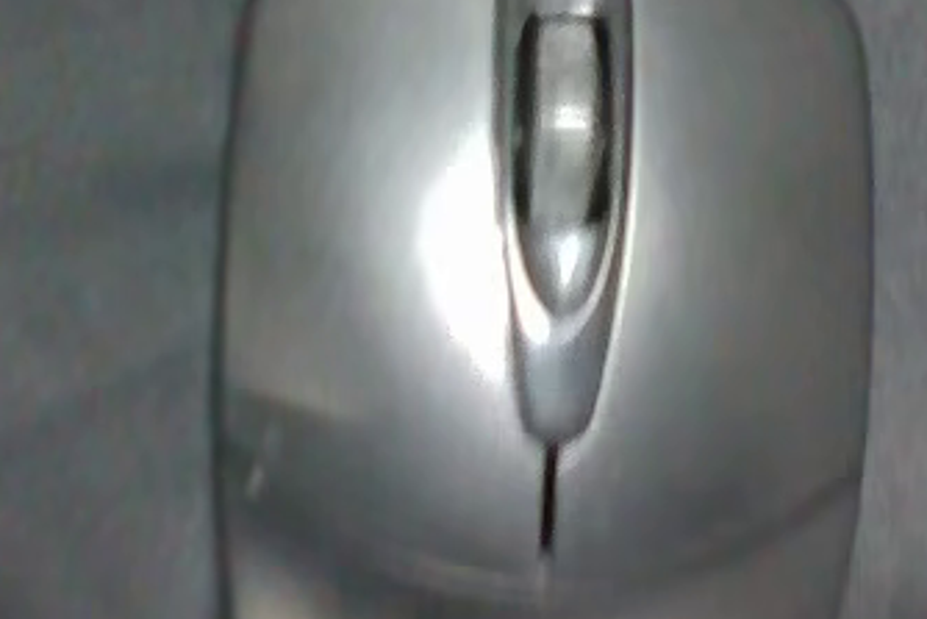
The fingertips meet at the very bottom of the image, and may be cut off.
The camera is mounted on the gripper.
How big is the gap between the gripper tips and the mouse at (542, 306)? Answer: 1 in
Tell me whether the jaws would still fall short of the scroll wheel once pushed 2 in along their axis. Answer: nope
